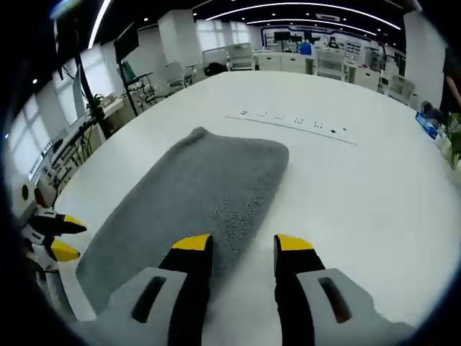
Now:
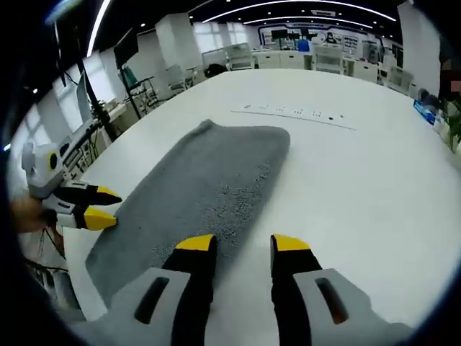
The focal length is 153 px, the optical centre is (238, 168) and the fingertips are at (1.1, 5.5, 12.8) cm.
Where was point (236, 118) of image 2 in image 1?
[232, 125]
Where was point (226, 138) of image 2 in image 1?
[220, 149]
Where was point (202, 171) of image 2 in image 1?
[196, 182]
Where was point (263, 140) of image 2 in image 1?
[260, 154]
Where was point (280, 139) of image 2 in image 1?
[278, 154]
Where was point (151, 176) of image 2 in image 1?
[143, 183]
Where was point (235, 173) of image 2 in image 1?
[231, 185]
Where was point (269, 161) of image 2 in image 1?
[266, 175]
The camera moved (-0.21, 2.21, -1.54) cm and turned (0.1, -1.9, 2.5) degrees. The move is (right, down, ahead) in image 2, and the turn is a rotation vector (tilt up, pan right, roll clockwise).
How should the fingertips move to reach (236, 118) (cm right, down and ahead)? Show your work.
Match in image 1: (232, 125)
Lens distortion: small
Without the rotation = (232, 125) rotated by (-0.1, 1.9, -2.5) degrees = (235, 126)
Parallax in y = 126 - 118 = 8 px, too small to triangulate
Estimated depth ≈ 32.8 cm
Right of the camera ≈ -0.5 cm
Down from the camera ≈ -11.0 cm
From the fingertips = (right, down, depth) - fingertips = (-0.5, -11.0, 32.8) - (1.1, 5.5, 12.8) = (-1.6, -16.5, 20.0) cm
Would closing now pinch that exact spot? no
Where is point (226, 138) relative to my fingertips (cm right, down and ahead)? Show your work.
Match in image 1: (220, 149)
Lens distortion: too large to triangulate
Estimated depth ≈ 23.5 cm
Right of the camera = (x - centre x) × depth / focal length = (226 - 238) × 23.5 / 153 = -1.8 cm
Down from the camera = (y - centre y) × depth / focal length = (138 - 168) × 23.5 / 153 = -4.6 cm
From the fingertips = (right, down, depth) - fingertips = (-1.8, -4.6, 23.5) - (1.1, 5.5, 12.8) = (-2.9, -10.1, 10.7) cm
Would closing now pinch that exact spot? no
